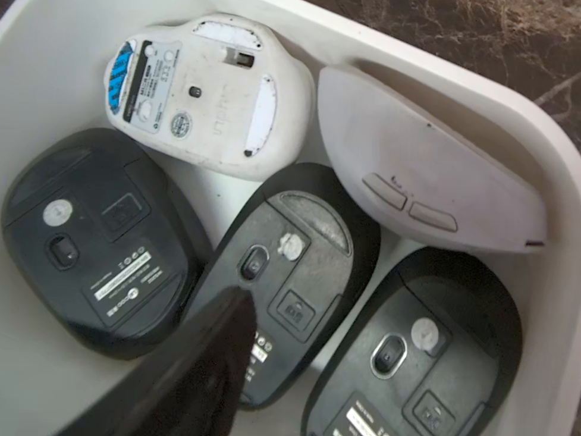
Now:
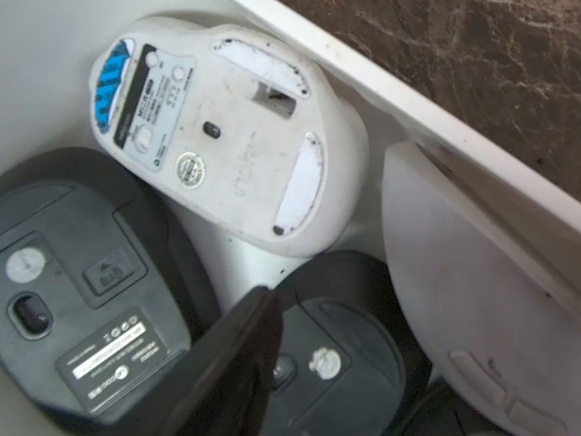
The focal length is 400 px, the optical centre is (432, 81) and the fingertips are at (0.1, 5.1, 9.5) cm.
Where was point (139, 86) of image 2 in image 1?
[140, 72]
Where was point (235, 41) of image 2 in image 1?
[207, 22]
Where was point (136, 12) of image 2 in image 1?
[137, 23]
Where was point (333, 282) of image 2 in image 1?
[291, 182]
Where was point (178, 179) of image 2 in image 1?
[172, 134]
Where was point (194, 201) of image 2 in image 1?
[185, 148]
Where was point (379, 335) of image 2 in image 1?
[328, 211]
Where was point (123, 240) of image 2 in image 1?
[132, 187]
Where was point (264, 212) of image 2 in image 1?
[237, 142]
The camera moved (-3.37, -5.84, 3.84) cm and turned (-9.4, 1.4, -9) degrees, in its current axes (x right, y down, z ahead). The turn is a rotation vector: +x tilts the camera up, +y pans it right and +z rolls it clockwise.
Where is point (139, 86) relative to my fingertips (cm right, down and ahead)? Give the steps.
In image 1: (140, 72)
Lens distortion: small
Corrected for the turn = (140, 72) rotated by (9.4, -1.4, 9) degrees = (127, -44)
Parallax in y = -44 - 86 = -130 px
Pixels from centre = -44 - 81 = -125 px
Depth = (focal length · move down - pixels from centre · move ahead) / parallax = (400 · (-5.84) - (-125) · 3.84) / (-130) = (-2336 - (-480)) / (-130) = -1856 / (-130) = 14.3 cm
Right of the camera = (x - centre x) · depth / focal length = (139 - 432) · 14.3 / 400 = -10.5 cm
Down from the camera = (y - centre y) · depth / focal length = (86 - 81) · 14.3 / 400 = 0.2 cm
From the fingertips = (right, down, depth) - fingertips = (-10.5, 0.2, 14.3) - (0.1, 5.1, 9.5) = (-10.6, -4.9, 4.8) cm
Would closing now pinch that exact spot? no
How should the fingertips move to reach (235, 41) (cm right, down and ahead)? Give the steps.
In image 1: (207, 22)
Lens distortion: small
Corrected for the turn = (207, 22) rotated by (9.4, -1.4, 9) degrees = (201, -87)
Parallax in y = -87 - 41 = -128 px
Pixels from centre = -87 - 81 = -168 px
Depth = (focal length · move down - pixels from centre · move ahead) / parallax = (400 · (-5.84) - (-168) · 3.84) / (-128) = (-2336 - (-645.12)) / (-128) = -1690.88 / (-128) = 13.2 cm
Right of the camera = (x - centre x) · depth / focal length = (235 - 432) · 13.2 / 400 = -6.5 cm
Down from the camera = (y - centre y) · depth / focal length = (41 - 81) · 13.2 / 400 = -1.3 cm
From the fingertips = (right, down, depth) - fingertips = (-6.5, -1.3, 13.2) - (0.1, 5.1, 9.5) = (-6.6, -6.4, 3.7) cm
Would closing now pinch that exact spot? no
